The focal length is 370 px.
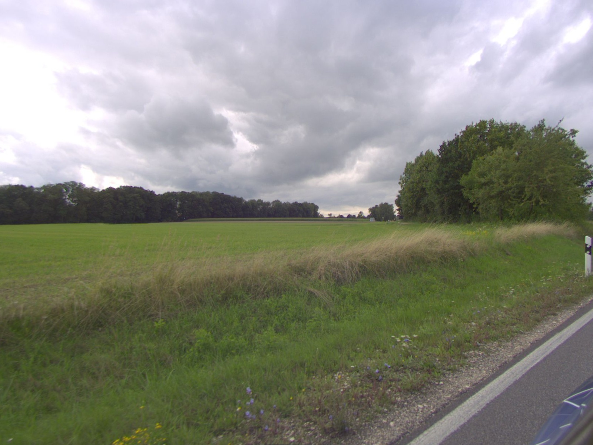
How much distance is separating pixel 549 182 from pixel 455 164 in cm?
1323

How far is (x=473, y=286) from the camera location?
28.7ft

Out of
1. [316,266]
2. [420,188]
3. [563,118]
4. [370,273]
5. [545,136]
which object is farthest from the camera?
[420,188]

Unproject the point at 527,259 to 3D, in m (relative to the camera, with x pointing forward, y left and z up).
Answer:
(13.57, -8.26, -1.25)

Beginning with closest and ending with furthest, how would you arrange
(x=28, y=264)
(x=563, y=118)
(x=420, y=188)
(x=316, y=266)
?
(x=316, y=266) < (x=28, y=264) < (x=563, y=118) < (x=420, y=188)

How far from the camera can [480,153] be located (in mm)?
37161

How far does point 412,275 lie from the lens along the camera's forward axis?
29.6 ft

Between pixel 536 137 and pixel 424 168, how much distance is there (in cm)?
3666

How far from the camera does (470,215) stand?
41.4 meters

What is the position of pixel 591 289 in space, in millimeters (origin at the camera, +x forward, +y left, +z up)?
(8078, -6217, -1363)

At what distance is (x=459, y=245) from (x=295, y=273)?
6367 millimetres

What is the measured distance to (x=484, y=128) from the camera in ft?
125

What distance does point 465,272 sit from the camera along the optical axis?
1043 centimetres

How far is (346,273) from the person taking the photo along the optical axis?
7730 millimetres

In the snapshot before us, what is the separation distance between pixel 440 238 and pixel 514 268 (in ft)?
8.17

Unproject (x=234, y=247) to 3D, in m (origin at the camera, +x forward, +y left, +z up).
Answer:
(15.47, 2.62, -1.01)

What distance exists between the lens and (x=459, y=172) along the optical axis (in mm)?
41247

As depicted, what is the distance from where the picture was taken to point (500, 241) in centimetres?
1422

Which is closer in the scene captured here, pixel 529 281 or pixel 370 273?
pixel 370 273

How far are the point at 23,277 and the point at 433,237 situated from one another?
440 inches

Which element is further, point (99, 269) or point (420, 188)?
point (420, 188)

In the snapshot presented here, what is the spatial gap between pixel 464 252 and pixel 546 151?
20.8m
